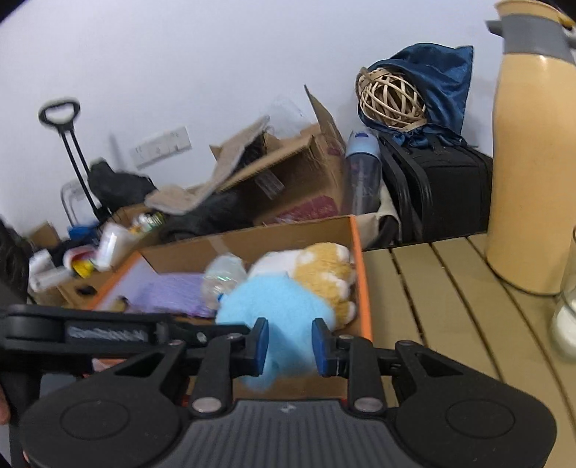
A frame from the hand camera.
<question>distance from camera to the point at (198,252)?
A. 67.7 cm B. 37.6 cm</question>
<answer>B.</answer>
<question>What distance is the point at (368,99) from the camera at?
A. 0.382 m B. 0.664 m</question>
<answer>B.</answer>
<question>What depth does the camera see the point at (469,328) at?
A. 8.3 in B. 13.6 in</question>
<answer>A.</answer>
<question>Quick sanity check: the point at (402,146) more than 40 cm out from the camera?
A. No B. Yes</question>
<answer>B.</answer>
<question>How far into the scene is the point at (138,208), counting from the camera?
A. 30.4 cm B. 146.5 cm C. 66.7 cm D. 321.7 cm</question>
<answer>C.</answer>
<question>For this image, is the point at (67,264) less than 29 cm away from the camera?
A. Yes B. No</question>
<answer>B.</answer>
